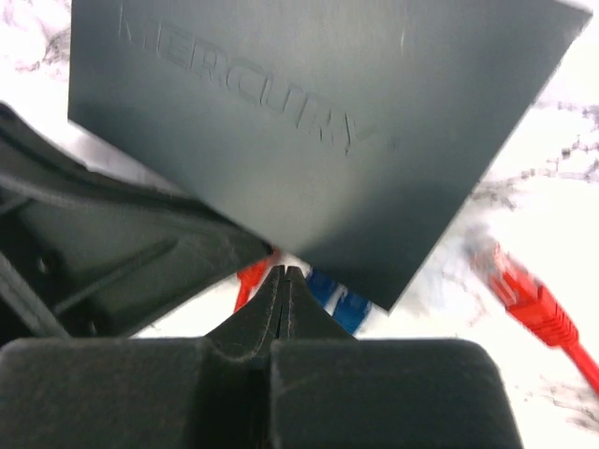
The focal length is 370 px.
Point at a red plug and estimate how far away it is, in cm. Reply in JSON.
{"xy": [527, 299], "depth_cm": 12.3}
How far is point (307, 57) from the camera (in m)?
0.108
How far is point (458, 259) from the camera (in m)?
0.137
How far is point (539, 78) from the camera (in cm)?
8.7
